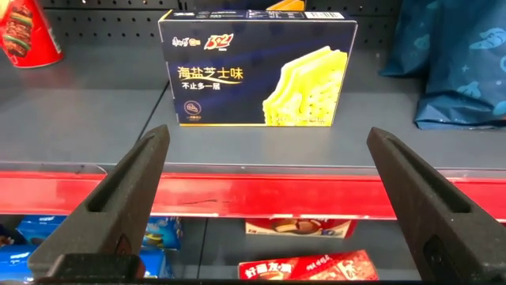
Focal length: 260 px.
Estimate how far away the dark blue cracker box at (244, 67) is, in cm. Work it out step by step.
Real span ≈ 16.6 cm
Edges: (167, 67), (346, 67)
Span in pixels = 346 - 167 = 179 px
Depth = focal length * real span / span in pixels = 260 * 16.6 / 179 = 24.1 cm
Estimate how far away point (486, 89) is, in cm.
24.6
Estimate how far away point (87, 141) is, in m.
0.259
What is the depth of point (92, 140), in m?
0.261
